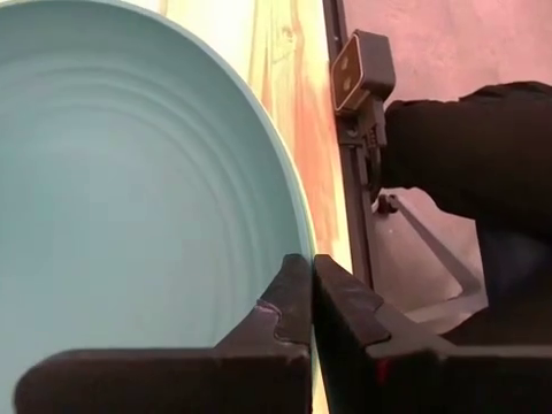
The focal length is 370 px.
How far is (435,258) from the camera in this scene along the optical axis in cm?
115.8

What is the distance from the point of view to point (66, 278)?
0.163 m

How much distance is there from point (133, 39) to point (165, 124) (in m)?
0.037

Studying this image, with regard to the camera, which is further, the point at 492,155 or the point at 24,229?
the point at 492,155

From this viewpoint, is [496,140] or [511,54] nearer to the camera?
[496,140]

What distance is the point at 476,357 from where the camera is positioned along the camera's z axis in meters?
0.035

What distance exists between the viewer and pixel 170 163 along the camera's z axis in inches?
6.34

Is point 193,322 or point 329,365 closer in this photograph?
point 329,365

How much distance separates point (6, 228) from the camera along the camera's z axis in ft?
0.539

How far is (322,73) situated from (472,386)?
31.9 centimetres

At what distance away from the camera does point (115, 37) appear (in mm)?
157

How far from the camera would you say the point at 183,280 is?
6.18 inches

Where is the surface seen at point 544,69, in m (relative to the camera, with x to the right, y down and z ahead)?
(1.192, -0.610, 1.639)

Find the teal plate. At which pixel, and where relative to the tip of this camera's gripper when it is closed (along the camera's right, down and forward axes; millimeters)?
(79, 197), offset (-98, -25, 56)

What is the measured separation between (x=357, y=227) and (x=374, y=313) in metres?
0.205

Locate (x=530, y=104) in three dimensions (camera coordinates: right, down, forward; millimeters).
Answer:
(391, -158, 567)

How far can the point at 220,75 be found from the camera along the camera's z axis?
0.473 ft

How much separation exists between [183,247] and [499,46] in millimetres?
1935
